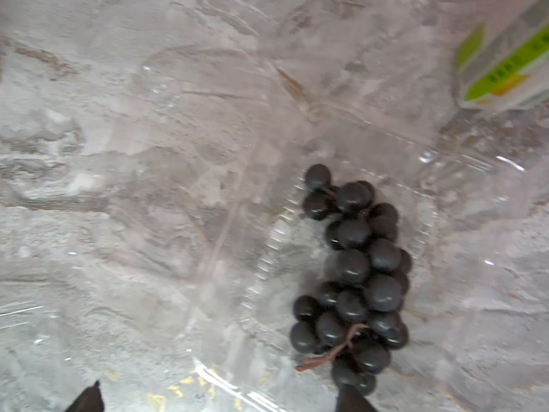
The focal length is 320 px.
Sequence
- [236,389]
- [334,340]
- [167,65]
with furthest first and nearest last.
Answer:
[167,65] > [236,389] > [334,340]

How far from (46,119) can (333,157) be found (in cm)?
24.8

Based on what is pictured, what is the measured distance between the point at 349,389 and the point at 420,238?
17.6 cm

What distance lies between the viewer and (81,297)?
24.6 centimetres

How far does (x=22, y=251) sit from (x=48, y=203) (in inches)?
1.85

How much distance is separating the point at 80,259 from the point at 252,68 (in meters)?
0.203

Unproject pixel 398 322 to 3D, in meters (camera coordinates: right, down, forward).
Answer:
(0.068, 0.063, 0.201)

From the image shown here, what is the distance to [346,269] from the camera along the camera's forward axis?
192mm

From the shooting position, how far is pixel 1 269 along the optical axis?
0.249m

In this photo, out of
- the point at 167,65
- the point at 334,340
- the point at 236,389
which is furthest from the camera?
the point at 167,65

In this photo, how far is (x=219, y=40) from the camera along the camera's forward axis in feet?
0.864

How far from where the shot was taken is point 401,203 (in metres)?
0.250

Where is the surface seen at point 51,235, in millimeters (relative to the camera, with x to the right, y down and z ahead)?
(-194, 24, 251)

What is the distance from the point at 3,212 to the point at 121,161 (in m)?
0.123

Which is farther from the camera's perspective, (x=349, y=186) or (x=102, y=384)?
(x=102, y=384)

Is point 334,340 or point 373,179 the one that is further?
point 373,179

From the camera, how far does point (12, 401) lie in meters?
0.238

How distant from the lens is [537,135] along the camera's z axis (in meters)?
0.253

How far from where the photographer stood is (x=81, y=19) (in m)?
0.268

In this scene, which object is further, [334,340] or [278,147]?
[278,147]

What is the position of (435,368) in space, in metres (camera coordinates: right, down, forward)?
(0.105, 0.103, 0.240)

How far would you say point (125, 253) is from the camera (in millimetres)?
249

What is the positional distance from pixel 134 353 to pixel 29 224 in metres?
0.142
